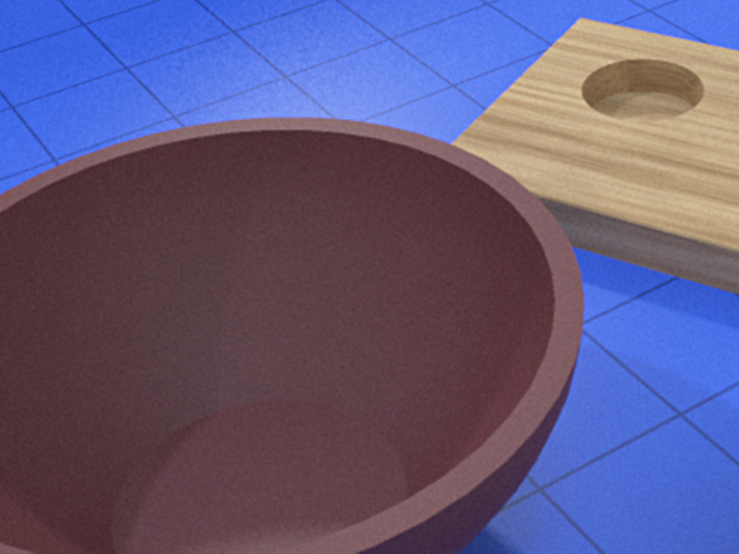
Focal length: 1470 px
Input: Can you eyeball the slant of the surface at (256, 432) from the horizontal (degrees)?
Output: 0
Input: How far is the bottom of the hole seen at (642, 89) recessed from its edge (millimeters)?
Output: 10
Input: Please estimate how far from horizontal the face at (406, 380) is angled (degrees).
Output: 48
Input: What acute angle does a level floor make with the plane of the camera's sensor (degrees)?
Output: 53
